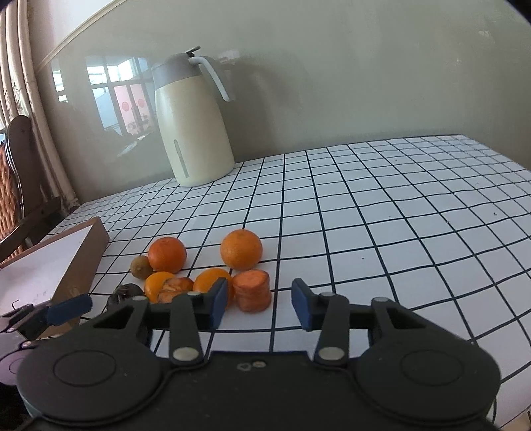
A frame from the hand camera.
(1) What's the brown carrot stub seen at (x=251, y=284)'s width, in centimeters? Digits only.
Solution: 2.7
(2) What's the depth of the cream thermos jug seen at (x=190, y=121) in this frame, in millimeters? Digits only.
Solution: 424
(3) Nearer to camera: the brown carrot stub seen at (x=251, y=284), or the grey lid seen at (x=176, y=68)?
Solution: brown carrot stub
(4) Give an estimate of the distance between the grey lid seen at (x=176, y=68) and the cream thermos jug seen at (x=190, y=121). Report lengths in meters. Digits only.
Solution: 0.114
